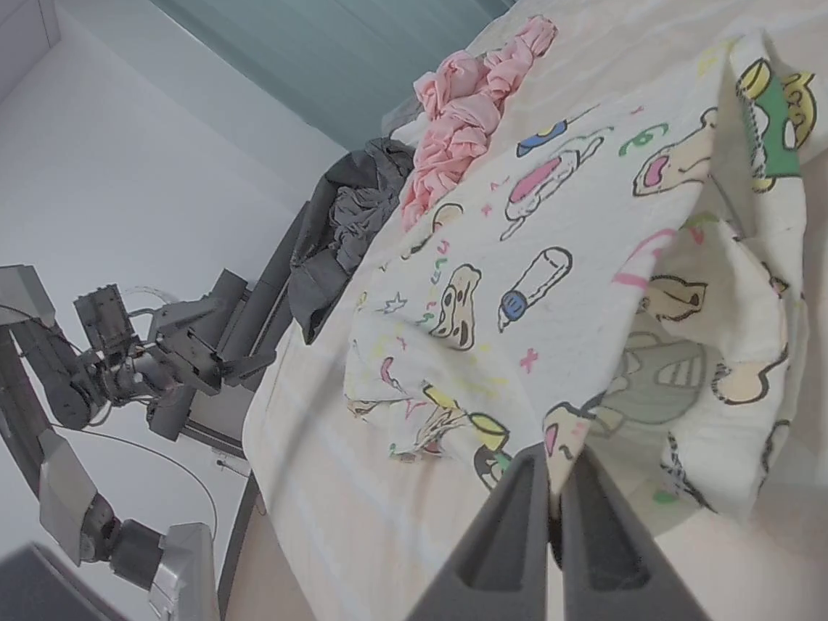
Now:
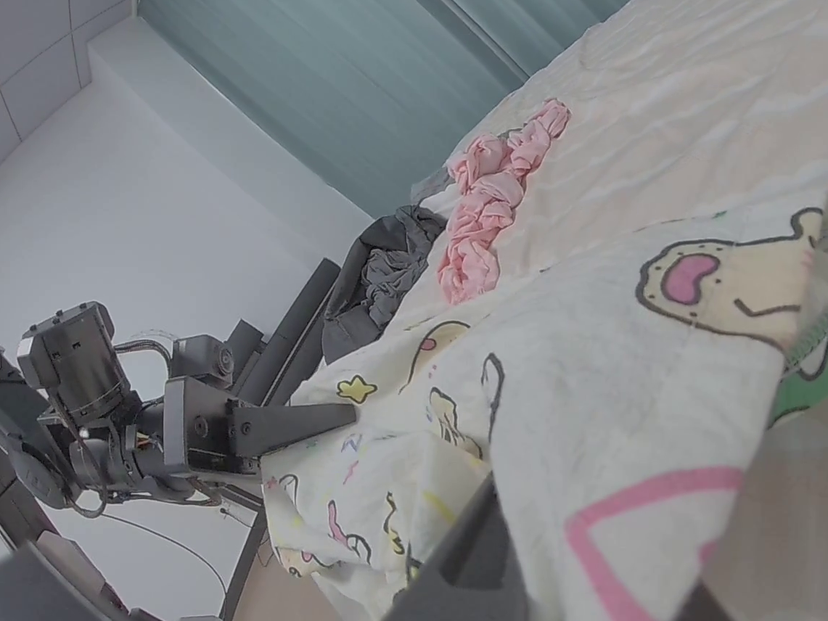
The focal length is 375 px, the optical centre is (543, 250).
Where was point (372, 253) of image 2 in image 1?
[340, 191]
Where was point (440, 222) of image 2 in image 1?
[411, 154]
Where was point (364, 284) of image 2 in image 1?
[332, 225]
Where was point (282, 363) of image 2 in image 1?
[269, 309]
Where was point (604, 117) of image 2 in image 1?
[594, 29]
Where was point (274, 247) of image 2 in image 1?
[255, 191]
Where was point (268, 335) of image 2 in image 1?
[253, 282]
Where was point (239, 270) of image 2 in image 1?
[220, 218]
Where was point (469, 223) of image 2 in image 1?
[437, 153]
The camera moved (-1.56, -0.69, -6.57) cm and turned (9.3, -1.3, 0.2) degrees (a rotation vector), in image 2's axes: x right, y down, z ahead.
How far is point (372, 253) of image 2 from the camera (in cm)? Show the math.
Match in image 1: (340, 191)
Lens distortion: too large to triangulate
Estimated depth ~ 72.1 cm
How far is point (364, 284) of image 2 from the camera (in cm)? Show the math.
Match in image 1: (332, 225)
Lens distortion: too large to triangulate
Estimated depth ~ 72.1 cm
